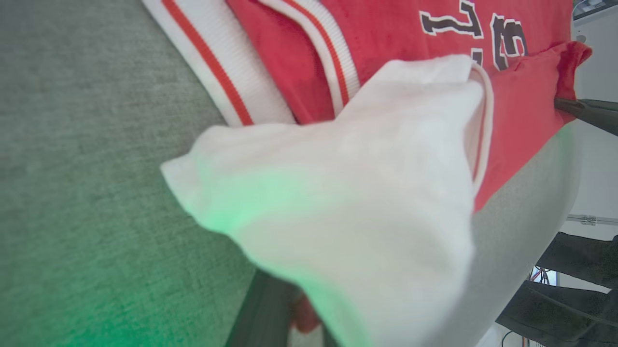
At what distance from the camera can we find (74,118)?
0.06 metres

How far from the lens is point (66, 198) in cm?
6.2

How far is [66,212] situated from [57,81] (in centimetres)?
3.6

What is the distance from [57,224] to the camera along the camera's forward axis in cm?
6.1

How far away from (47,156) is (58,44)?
0.103 ft

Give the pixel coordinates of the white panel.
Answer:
(338, 193)

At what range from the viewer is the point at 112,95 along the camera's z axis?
6.7cm

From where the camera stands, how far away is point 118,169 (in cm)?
6.8

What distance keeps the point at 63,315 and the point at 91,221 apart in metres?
0.03

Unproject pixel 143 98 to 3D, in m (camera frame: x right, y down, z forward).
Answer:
(-0.051, -0.020, 0.070)

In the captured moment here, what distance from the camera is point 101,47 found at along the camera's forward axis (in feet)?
0.21

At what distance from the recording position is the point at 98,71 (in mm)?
65

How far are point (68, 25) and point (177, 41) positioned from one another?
28mm

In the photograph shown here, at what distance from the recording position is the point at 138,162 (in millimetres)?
70

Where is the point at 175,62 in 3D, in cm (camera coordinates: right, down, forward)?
(-4.4, -3.3, 7.5)
